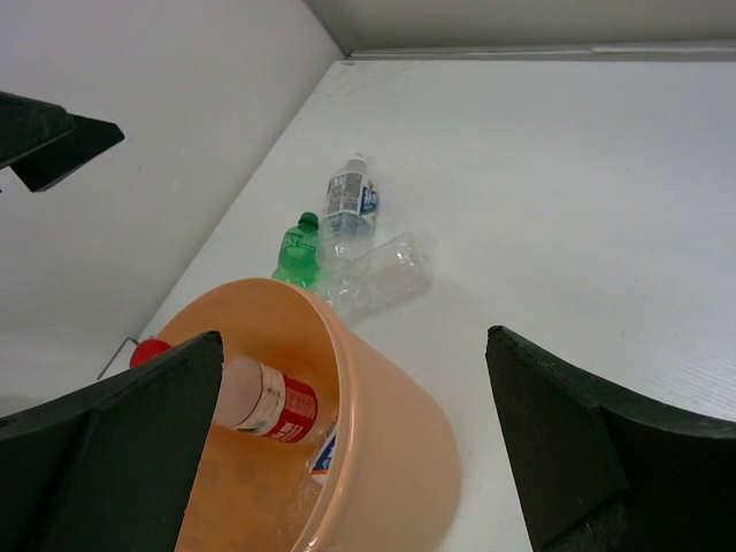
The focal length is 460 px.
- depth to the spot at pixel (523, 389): 11.2 cm
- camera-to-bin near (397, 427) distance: 31.7 cm
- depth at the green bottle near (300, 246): 65.5 cm
